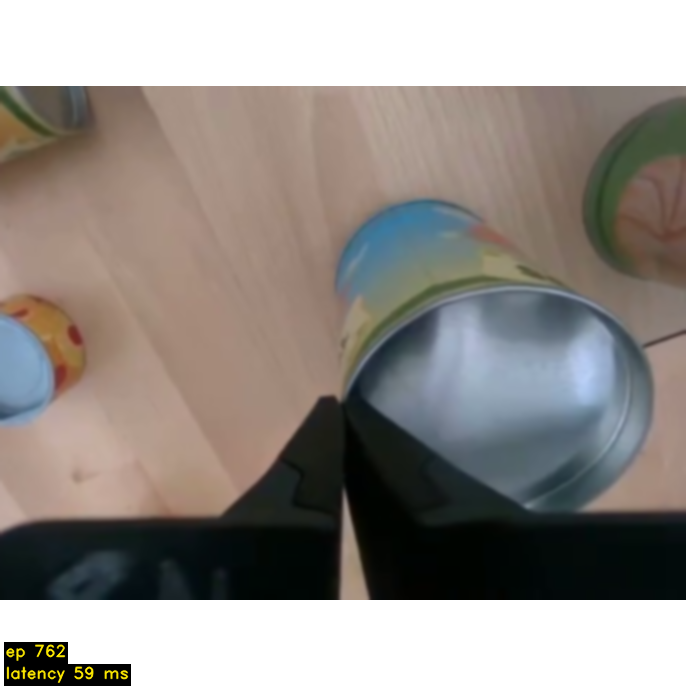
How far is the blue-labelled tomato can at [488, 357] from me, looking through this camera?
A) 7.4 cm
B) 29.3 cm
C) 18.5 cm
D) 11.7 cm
D
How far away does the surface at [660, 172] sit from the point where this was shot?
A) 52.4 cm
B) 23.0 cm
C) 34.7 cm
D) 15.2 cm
D
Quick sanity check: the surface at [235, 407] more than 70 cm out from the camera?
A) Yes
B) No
B
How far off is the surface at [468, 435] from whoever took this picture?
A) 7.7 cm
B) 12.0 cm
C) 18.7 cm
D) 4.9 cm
B
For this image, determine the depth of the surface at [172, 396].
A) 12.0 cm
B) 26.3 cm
B
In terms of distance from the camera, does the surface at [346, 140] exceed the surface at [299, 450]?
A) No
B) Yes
B
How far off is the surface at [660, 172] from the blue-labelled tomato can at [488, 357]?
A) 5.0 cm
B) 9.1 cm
B
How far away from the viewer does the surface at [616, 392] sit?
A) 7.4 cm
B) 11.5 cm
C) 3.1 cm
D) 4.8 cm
B
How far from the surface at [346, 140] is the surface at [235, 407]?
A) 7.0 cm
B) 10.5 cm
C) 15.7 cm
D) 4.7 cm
C
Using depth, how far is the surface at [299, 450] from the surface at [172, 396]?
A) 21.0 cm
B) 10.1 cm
A
